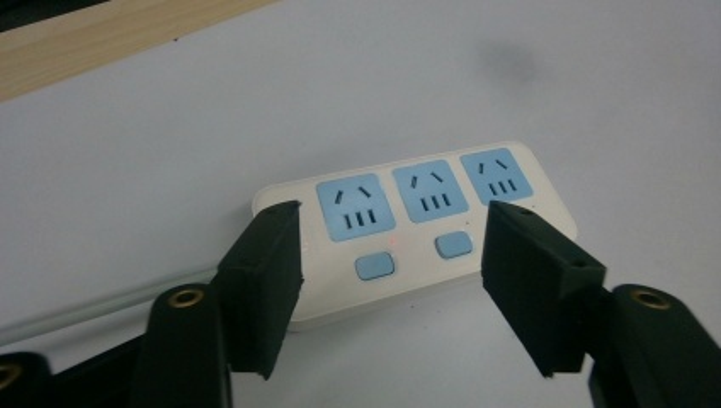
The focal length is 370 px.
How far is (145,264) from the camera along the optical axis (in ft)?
0.630

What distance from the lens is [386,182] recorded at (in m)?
0.196

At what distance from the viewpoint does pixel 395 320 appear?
7.69 inches

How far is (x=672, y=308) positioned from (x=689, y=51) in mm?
407

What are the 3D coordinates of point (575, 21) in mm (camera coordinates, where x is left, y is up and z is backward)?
(-199, 170, -340)

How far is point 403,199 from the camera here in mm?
193

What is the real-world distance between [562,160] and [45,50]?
14.35 inches

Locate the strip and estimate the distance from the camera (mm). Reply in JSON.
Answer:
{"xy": [408, 230], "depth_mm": 185}

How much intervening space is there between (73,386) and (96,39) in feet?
0.924

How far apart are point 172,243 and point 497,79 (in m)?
0.259

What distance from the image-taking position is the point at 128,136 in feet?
0.738

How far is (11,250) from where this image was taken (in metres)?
0.187

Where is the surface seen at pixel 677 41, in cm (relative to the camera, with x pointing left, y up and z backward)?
(-29.8, 15.3, -34.5)

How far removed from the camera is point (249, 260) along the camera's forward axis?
0.073 meters

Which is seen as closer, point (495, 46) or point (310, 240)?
point (310, 240)

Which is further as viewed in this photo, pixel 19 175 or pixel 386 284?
pixel 19 175

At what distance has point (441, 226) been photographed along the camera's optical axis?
188mm

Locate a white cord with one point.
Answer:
(94,306)

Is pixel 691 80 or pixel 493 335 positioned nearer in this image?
pixel 493 335
